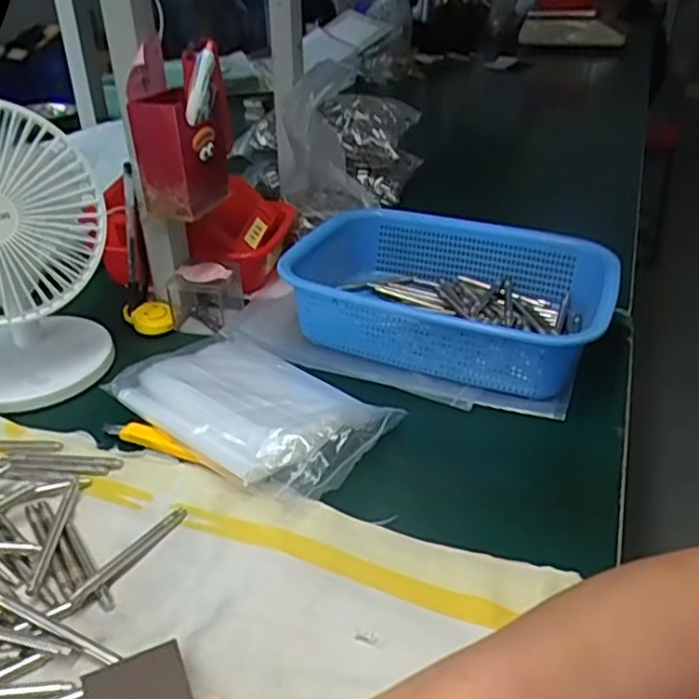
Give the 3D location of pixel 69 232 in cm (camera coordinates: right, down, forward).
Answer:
(-23.2, -9.6, 55.2)

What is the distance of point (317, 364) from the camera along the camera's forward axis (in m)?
0.612

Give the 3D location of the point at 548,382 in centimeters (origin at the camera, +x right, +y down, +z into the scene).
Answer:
(16.1, 2.7, 54.1)

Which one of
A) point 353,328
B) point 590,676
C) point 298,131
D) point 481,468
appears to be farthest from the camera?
point 298,131

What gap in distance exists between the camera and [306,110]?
815 mm

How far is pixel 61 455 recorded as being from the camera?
0.510 metres

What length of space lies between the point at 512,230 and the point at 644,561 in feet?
1.262

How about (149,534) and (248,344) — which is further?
(248,344)

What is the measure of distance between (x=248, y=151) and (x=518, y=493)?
2.342 ft

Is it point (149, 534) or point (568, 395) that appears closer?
point (149, 534)

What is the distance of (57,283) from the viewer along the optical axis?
55.2 cm

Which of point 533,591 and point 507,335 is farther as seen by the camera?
point 507,335

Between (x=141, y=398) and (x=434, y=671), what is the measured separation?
0.336 meters

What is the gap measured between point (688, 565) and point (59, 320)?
579mm

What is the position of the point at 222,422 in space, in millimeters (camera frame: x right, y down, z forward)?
(-93, 53, 489)

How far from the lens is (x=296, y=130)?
82.4 cm

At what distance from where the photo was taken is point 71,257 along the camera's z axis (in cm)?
55.4

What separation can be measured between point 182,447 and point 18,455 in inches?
5.01

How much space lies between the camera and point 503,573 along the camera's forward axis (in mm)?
412

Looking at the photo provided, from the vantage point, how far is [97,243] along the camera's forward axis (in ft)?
1.809

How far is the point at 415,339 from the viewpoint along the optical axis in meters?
0.567

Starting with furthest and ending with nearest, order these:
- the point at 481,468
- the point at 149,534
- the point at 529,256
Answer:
the point at 529,256 > the point at 481,468 > the point at 149,534

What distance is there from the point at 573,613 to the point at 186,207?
18.01 inches
